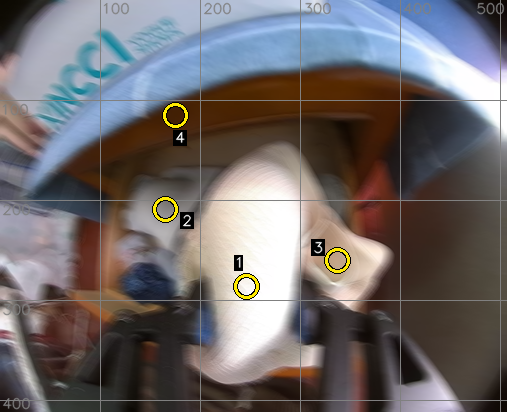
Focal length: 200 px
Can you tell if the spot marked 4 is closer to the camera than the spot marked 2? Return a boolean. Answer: True
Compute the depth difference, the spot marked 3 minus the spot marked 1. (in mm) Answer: About 33 millimetres
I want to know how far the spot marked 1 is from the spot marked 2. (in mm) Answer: About 184 millimetres
